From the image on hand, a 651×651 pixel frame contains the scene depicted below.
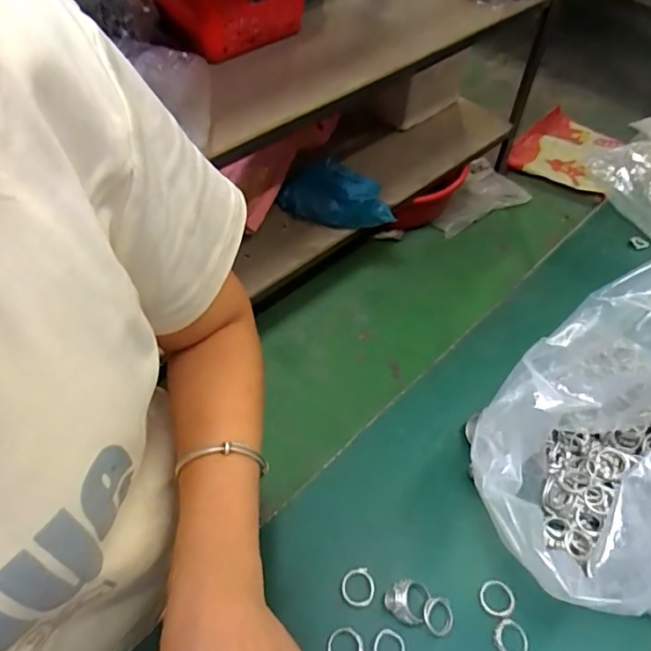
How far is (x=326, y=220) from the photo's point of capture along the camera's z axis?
1.27m

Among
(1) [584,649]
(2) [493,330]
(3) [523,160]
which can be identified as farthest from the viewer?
(3) [523,160]

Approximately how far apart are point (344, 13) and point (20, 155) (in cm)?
114.0

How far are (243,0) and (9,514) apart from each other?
971mm

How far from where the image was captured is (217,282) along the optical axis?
334mm

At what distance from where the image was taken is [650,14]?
1.71 meters

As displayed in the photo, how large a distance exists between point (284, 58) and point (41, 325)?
100.8cm

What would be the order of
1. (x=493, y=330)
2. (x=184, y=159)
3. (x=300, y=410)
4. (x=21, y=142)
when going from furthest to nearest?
1. (x=300, y=410)
2. (x=493, y=330)
3. (x=184, y=159)
4. (x=21, y=142)

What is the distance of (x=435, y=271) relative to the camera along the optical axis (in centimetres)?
144.4

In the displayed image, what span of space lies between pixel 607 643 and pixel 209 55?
103.3 cm

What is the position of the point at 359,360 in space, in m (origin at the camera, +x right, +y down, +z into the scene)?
(0.086, 0.089, 1.279)

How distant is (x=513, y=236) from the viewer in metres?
1.51

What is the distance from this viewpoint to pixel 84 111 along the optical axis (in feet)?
0.66

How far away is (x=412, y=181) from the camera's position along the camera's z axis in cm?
144.4

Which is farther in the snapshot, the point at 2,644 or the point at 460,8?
the point at 460,8

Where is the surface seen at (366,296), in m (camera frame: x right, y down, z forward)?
(0.110, -0.079, 1.349)

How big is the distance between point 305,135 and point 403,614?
1251mm

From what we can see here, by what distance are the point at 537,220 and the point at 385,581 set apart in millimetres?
1423

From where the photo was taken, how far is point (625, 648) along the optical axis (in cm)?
32.3

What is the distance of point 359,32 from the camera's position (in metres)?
1.07

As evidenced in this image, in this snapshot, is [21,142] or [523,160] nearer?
[21,142]

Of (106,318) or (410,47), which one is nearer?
(106,318)

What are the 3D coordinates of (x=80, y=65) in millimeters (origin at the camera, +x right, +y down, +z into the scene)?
(-96, -102, 196)
